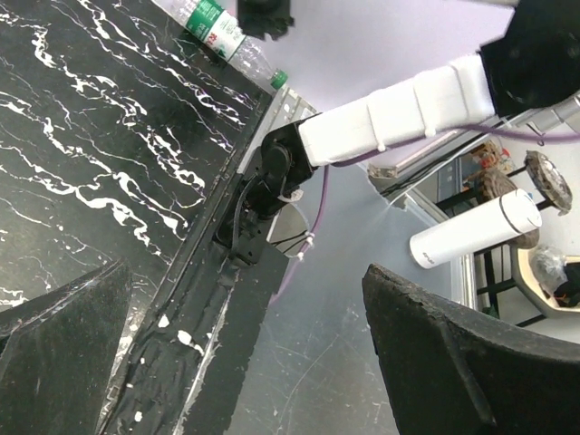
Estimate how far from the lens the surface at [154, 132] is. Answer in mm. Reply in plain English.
The surface at [154, 132] is at a depth of 510 mm.

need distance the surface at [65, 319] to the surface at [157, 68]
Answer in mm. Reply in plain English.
As the crow flies, the surface at [65, 319] to the surface at [157, 68] is 551 mm.

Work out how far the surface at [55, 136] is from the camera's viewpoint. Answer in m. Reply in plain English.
The surface at [55, 136] has a depth from the camera of 0.418 m.

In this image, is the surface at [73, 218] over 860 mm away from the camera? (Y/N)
N

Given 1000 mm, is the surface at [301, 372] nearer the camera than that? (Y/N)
Y

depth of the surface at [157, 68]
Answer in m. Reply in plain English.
From the lens, the surface at [157, 68] is about 0.564 m away.

